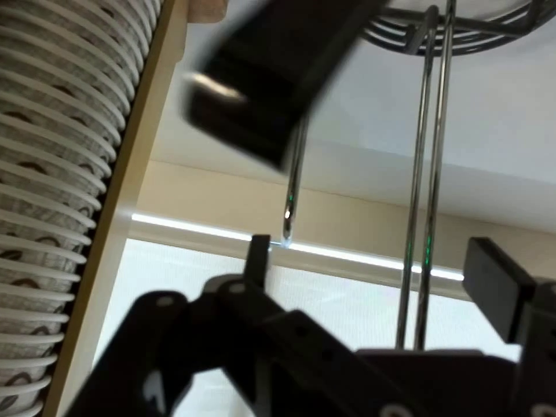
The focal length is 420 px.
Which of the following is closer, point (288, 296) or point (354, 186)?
point (354, 186)

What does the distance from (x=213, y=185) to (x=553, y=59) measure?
599mm

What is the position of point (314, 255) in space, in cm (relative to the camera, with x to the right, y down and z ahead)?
(7.6, 9.9, 88.3)

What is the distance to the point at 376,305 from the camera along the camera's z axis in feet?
2.857

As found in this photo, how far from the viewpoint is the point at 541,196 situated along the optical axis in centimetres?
64.7

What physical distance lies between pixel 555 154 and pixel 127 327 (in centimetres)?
56.6

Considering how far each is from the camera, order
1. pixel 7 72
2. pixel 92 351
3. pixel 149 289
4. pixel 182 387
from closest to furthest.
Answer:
pixel 182 387 → pixel 7 72 → pixel 92 351 → pixel 149 289

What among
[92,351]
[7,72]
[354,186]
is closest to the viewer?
[7,72]

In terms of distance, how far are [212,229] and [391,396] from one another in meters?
0.778

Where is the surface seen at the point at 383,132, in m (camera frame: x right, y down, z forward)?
(0.136, -0.097, 0.545)

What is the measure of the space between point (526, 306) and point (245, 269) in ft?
0.270

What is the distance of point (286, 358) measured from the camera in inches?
3.38

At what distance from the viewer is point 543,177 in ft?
1.909

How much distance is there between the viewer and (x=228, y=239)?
0.884 meters

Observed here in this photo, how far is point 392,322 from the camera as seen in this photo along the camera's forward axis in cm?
86.7

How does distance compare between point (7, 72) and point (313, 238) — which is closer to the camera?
point (7, 72)

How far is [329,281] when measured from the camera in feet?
2.881

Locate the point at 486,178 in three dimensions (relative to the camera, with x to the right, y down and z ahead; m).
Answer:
(0.306, -0.045, 0.619)

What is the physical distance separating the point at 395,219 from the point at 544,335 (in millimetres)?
745

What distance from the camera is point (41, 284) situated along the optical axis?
0.187 m

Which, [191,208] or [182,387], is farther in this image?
[191,208]

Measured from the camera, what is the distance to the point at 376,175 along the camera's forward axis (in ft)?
2.291

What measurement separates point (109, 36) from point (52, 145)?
0.064 meters
